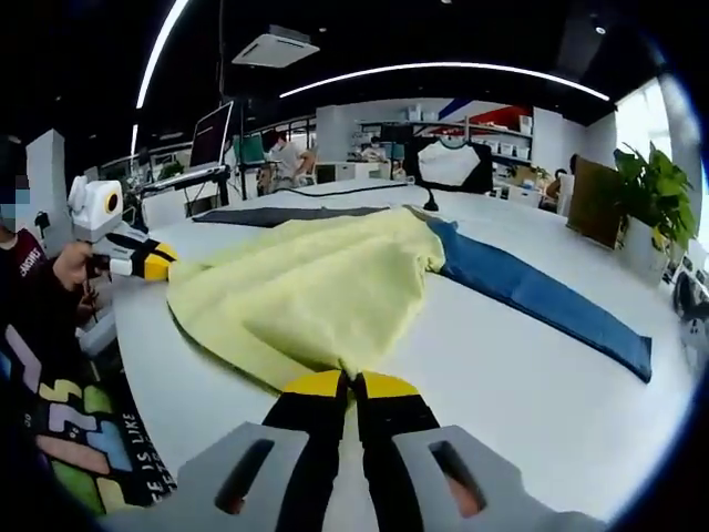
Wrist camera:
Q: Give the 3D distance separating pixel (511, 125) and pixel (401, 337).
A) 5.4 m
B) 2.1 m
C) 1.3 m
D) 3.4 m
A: A) 5.4 m
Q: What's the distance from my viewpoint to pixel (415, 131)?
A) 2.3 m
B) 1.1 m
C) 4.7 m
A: C) 4.7 m
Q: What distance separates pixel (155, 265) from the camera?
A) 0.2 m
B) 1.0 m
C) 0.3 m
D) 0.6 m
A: A) 0.2 m
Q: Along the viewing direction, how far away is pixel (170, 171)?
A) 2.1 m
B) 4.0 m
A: A) 2.1 m
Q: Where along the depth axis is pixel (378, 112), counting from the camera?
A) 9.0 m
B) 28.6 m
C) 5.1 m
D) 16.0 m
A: C) 5.1 m
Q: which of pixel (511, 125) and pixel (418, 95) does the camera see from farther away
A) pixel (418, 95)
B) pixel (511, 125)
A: A) pixel (418, 95)
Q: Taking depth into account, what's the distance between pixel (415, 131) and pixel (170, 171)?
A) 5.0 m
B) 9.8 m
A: A) 5.0 m
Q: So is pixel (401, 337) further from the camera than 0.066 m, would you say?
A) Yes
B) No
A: A) Yes
